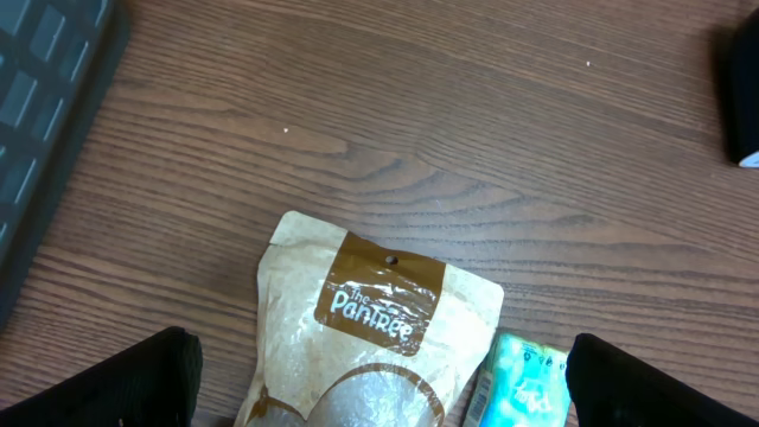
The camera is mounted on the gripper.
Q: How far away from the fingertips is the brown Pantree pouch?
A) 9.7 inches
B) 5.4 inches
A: B
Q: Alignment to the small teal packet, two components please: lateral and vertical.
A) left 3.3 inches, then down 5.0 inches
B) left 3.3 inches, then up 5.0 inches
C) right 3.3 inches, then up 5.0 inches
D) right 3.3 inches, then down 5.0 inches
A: D
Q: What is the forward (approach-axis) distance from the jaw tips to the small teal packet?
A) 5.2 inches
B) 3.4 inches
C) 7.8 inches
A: B
